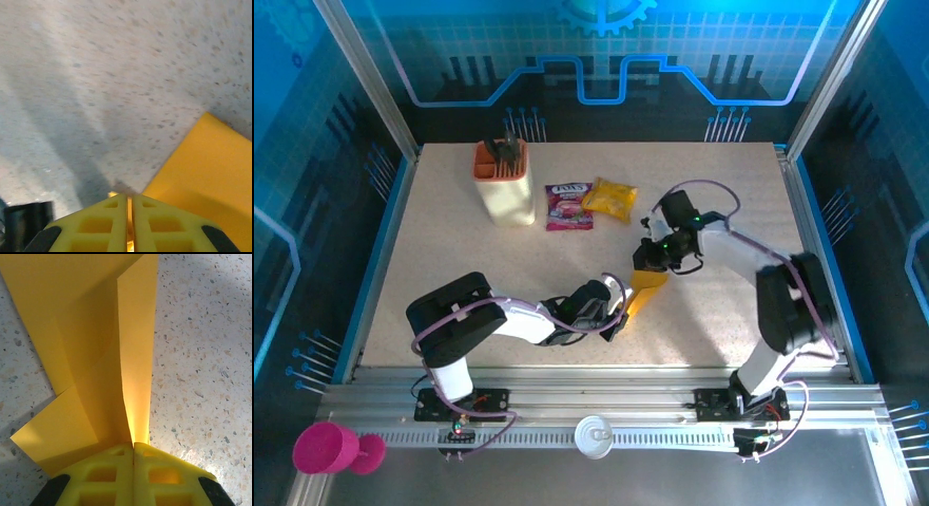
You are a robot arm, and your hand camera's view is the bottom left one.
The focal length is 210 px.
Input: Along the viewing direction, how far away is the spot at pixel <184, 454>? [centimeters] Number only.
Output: 10.6
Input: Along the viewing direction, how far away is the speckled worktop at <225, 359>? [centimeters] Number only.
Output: 13.5
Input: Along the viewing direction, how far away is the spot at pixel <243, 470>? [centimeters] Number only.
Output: 11.2
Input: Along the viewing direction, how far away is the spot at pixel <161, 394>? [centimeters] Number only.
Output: 11.3
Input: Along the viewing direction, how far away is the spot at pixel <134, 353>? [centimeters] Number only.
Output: 11.2
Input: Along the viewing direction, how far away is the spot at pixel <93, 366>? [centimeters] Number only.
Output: 10.6
